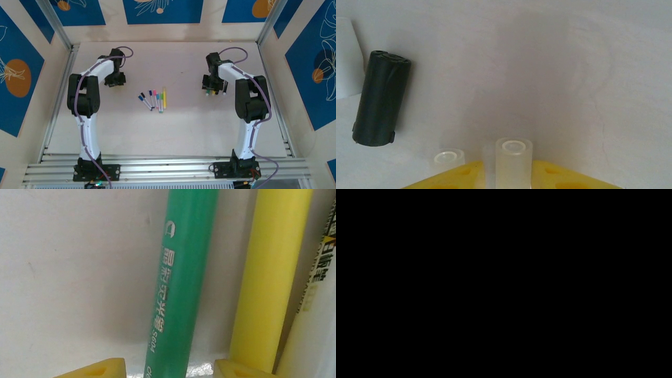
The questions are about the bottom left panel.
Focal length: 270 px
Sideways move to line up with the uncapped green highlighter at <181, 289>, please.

3mm to the right to line up with the uncapped green highlighter at <181, 289>.

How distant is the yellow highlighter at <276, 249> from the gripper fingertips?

I'd put it at 54mm.

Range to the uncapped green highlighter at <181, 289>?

The depth is 81mm.

